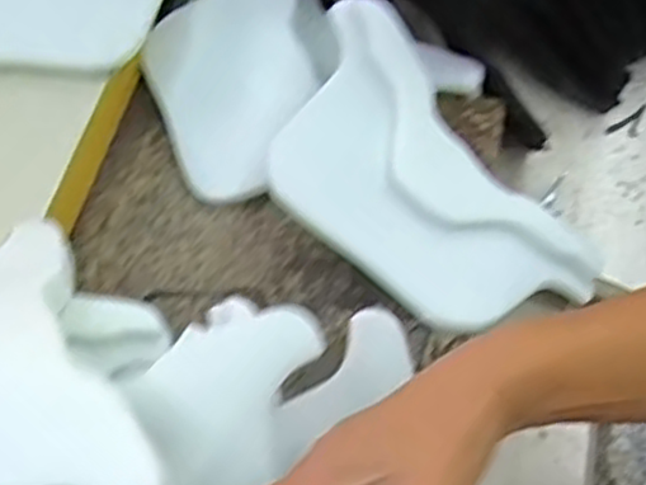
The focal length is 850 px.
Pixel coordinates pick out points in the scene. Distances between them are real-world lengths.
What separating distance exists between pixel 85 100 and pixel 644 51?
1.443ft

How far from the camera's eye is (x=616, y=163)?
26.52 inches

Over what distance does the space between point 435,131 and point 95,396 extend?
28.0 centimetres

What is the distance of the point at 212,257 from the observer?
56.9cm

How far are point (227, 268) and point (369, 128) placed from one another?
0.424ft

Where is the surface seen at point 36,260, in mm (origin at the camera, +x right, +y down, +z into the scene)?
(-161, 12, 487)

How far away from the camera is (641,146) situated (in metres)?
0.675

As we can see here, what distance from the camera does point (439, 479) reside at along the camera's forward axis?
11.76 inches

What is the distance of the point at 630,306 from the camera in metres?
0.318

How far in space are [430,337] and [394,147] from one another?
123 millimetres

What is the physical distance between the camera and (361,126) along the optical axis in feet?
1.783

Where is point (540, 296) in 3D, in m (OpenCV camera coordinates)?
(0.143, 0.036, 0.553)

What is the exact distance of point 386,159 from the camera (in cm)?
54.4

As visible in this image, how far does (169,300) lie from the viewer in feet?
1.831

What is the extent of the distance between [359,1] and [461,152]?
0.114m

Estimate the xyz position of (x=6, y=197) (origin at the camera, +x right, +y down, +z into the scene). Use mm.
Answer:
(-202, -27, 559)

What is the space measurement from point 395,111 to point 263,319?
196 mm

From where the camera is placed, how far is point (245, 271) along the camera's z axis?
561mm
